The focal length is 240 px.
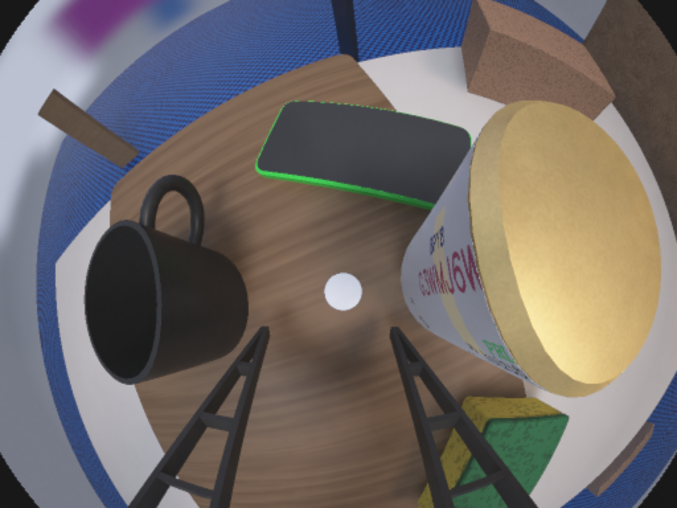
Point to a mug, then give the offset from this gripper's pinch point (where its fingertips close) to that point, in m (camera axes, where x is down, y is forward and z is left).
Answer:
(184,294), offset (-0.022, -0.027, 0.063)

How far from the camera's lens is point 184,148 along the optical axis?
0.186 metres

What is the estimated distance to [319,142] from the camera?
0.156 metres

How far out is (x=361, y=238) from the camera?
0.485 ft

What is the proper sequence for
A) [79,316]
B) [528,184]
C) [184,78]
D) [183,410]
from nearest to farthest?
[528,184], [183,410], [79,316], [184,78]

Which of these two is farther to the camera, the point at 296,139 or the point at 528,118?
the point at 296,139

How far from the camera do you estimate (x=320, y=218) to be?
0.154 m

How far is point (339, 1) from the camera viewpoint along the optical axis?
0.734m

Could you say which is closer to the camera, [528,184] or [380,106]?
[528,184]

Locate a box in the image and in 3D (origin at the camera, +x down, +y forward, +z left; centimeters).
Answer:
(520, 70), at (-14.1, 11.2, -14.0)

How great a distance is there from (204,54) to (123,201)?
262.0 cm

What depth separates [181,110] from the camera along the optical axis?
1.421m

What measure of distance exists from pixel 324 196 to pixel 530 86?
196 millimetres

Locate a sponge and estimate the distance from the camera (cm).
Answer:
[505, 442], 7.7 cm

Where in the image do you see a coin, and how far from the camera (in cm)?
[343,291], 14.1 cm

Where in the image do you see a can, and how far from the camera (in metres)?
(540, 253), 0.031 metres

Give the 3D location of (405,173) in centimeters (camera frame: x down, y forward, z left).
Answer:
(-5.0, 14.3, -4.2)

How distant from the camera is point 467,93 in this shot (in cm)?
16.0

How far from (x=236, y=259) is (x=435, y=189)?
0.138 meters

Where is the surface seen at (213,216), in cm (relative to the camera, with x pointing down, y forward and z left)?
(-2.8, 16.6, 9.4)

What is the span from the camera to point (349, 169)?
5.85 inches

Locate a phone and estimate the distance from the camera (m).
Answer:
[364, 151], 0.150 m

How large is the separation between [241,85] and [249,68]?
0.707ft
